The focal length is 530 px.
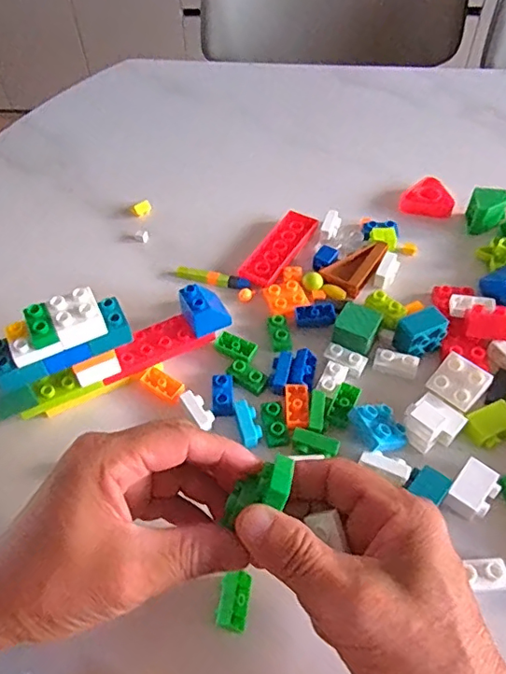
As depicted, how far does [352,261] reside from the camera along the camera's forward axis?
480mm

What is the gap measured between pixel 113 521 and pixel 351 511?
11.4 centimetres

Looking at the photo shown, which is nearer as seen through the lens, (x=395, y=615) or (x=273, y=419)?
(x=395, y=615)

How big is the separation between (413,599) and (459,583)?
1.01 inches

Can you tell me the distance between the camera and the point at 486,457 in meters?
0.372

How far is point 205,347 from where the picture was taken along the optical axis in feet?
1.407

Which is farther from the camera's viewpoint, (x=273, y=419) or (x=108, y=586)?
(x=273, y=419)

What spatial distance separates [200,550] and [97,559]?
4.7cm

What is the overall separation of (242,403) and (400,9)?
0.948 m

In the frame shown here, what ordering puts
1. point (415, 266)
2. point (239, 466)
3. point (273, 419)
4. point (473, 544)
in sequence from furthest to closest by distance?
point (415, 266) > point (273, 419) > point (473, 544) > point (239, 466)

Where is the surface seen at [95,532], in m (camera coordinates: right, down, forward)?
(-0.070, 0.087, 0.234)

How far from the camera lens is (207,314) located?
407mm

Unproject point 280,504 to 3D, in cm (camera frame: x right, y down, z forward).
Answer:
(1.2, 7.8, 25.1)

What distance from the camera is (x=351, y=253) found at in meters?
0.488

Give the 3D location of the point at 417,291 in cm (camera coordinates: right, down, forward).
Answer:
(14.3, -4.0, 47.5)

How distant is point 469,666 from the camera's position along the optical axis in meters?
0.213

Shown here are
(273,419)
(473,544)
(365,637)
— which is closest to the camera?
(365,637)

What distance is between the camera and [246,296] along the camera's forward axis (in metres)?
0.463

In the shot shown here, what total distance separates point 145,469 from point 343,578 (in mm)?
100

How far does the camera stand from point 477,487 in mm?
350

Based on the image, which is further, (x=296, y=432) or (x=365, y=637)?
(x=296, y=432)

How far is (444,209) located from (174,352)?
307 mm

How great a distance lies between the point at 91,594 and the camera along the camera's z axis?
229 millimetres
